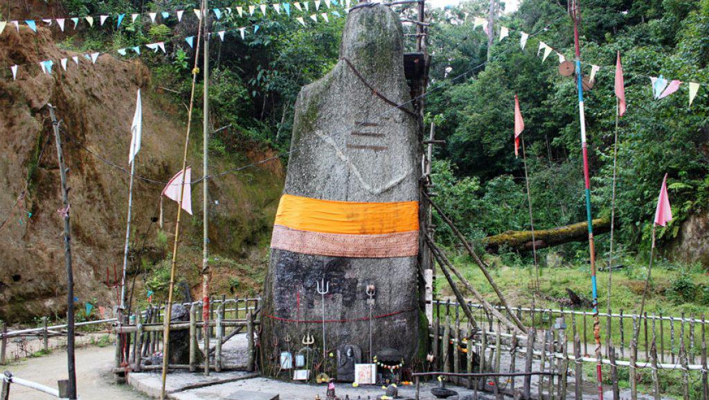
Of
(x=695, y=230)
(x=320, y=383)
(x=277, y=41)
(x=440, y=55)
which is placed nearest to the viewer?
(x=320, y=383)

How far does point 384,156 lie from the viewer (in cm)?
859

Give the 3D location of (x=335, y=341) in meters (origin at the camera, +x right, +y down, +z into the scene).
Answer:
(-0.27, 2.04, 7.97)

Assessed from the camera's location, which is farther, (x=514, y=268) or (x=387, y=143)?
(x=514, y=268)

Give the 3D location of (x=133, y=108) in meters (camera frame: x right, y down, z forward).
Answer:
(-6.56, -2.72, 16.42)

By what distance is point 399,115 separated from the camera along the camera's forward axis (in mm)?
8688

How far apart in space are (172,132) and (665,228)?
1504 centimetres

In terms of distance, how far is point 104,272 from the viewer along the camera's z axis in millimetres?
13977

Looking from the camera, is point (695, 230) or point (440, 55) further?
point (440, 55)

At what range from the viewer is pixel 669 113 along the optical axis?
15242 mm

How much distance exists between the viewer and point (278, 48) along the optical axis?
18.8 meters

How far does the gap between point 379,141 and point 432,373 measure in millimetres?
3827

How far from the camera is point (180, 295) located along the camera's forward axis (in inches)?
587

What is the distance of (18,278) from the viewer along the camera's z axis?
12.3 m

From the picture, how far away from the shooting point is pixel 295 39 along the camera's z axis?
18234 millimetres

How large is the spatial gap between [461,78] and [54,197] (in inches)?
962

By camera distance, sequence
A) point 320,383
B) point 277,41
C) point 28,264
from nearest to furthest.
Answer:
point 320,383 < point 28,264 < point 277,41

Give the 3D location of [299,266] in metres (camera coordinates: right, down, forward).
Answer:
(-0.81, 0.98, 8.17)

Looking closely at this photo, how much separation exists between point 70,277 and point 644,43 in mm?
22753

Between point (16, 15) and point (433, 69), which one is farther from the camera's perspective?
point (433, 69)

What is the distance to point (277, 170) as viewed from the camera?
62.7 feet

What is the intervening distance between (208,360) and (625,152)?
14.5 m

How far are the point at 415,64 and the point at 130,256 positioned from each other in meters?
9.55
